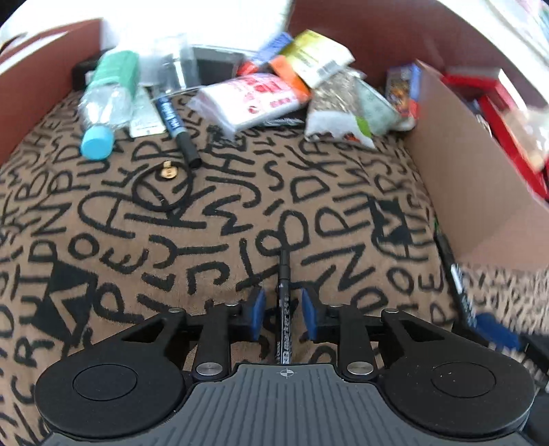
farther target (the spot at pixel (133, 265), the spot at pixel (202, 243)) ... The spot at pixel (202, 243)
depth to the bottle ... 7 in
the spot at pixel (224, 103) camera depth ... 9 in
